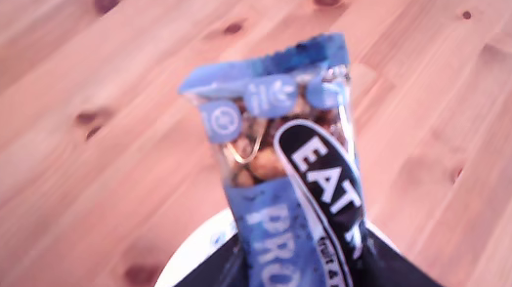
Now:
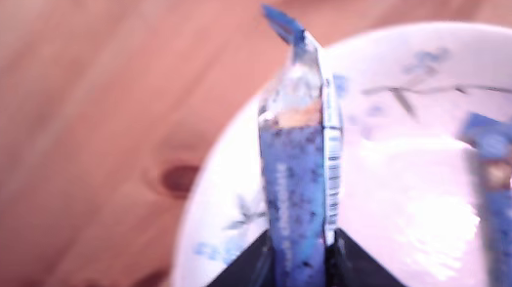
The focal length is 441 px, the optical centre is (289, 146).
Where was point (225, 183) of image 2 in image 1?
[172, 280]
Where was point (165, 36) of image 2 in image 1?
[134, 180]
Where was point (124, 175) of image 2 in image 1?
[98, 271]
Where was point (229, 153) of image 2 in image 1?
[177, 263]
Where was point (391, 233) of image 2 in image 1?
out of view
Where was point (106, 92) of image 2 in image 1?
[89, 214]
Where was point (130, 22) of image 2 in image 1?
[110, 168]
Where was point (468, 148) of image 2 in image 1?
hidden
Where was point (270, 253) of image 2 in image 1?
on the gripper
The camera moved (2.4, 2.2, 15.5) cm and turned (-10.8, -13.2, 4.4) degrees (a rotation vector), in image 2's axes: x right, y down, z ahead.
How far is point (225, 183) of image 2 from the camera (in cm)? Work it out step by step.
In image 1: (172, 280)
Lens distortion: small
With the camera's turn undone = (172, 280) rotated by (10.8, 13.2, -4.4) degrees = (286, 194)
Disparity in x = 286 - 225 = 61 px
Pixels from centre = 286 - 289 = -3 px
Depth = (focal length * move right - pixels from centre * move ahead) / disparity = (441 * 2.4 - (-3) * 15.5) / 61 = (1058.4 - (-46.5)) / 61 = 1104.9 / 61 = 18.1 cm
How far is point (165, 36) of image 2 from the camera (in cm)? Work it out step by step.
In image 1: (134, 180)
Lens distortion: small
With the camera's turn undone = (134, 180) rotated by (10.8, 13.2, -4.4) degrees = (241, 104)
Disparity in x = 241 - 165 = 76 px
Pixels from centre = 241 - 289 = -48 px
Depth = (focal length * move right - pixels from centre * move ahead) / disparity = (441 * 2.4 - (-48) * 15.5) / 76 = (1058.4 - (-744)) / 76 = 1802.4 / 76 = 23.7 cm
